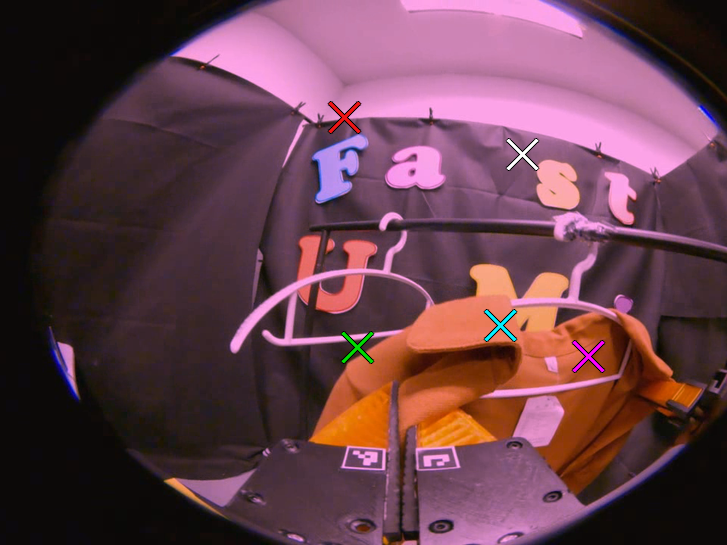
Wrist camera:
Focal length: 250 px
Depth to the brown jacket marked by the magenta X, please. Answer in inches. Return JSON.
{"answer_in": 5.7}
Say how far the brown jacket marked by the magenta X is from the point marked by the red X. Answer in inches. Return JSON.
{"answer_in": 51.1}
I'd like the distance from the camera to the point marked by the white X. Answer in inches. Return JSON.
{"answer_in": 25.2}
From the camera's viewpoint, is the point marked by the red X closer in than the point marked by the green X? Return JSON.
{"answer": false}
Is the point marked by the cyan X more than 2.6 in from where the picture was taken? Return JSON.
{"answer": true}
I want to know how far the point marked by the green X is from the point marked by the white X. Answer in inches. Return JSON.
{"answer_in": 38.1}
